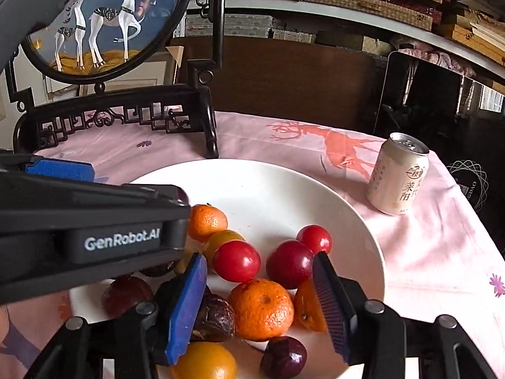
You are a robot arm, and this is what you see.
### Would pulling the drink can seen at column 401, row 167 toward the red tomato seen at column 235, row 262 mean dragging it to the left in the image?
yes

### If a grasp were aimed at the exact centre of this view, on which side of the gripper would the drink can seen at column 401, row 167 be, right or left?
right

### If the two were slid sideways, each keeping its distance from the camera, until they overlapped in the picture, which of the drink can seen at column 401, row 167 or the red tomato seen at column 235, row 262 would be on top?
the red tomato

### With depth measured from the camera, does `depth(the drink can seen at column 401, row 167) < depth(the red tomato seen at column 235, row 262)` hold?
no

### If a short strip of tape had to go all the way around its width, which is it more likely to reach around, the red tomato seen at column 235, row 262 or the drink can seen at column 401, row 167?
the red tomato

